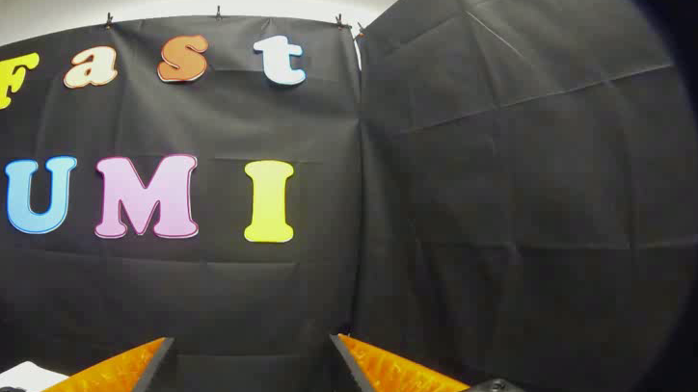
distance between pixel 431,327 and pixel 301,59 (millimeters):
1198
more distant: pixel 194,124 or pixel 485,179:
pixel 194,124
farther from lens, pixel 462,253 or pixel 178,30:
pixel 178,30
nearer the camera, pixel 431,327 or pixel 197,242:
pixel 431,327
